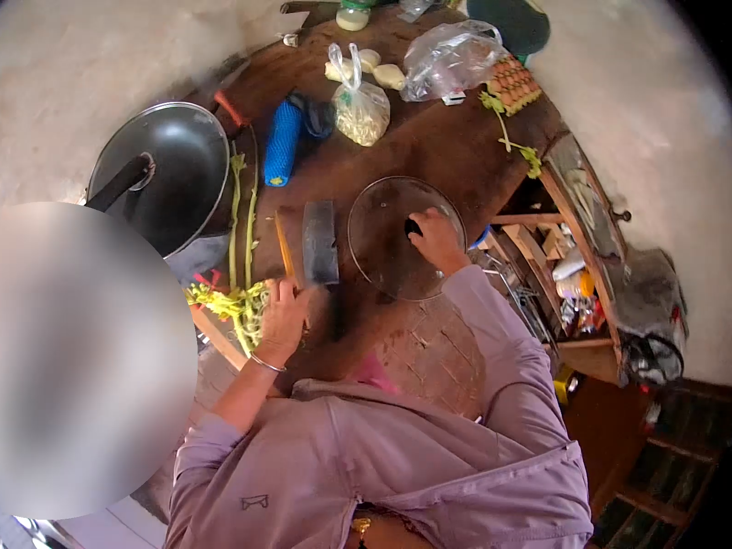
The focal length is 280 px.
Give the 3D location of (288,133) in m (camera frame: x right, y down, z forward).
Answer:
(-0.150, -0.285, 0.500)

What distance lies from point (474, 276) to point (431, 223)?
128 millimetres

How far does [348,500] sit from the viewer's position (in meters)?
0.18

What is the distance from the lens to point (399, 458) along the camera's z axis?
0.23 metres

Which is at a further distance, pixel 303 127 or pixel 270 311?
pixel 303 127

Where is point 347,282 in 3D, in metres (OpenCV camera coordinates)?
(-0.037, 0.015, 0.566)

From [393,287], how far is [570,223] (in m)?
0.79

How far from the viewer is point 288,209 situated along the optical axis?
21.04 inches

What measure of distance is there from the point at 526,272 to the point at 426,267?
1.34 meters

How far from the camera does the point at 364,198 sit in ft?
1.89

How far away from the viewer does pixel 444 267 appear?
0.46 m

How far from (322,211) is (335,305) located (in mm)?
190

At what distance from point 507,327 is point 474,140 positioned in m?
0.54

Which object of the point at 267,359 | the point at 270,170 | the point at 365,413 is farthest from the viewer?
the point at 270,170

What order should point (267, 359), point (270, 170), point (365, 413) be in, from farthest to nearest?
point (270, 170) > point (267, 359) > point (365, 413)

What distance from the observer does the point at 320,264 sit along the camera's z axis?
1.785ft

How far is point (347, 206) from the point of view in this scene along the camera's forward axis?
563mm

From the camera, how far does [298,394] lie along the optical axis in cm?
52.7

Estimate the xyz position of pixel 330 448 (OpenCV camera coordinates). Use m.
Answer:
(-0.034, 0.187, 0.259)

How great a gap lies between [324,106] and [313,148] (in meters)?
0.11

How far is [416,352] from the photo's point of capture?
135.9 centimetres
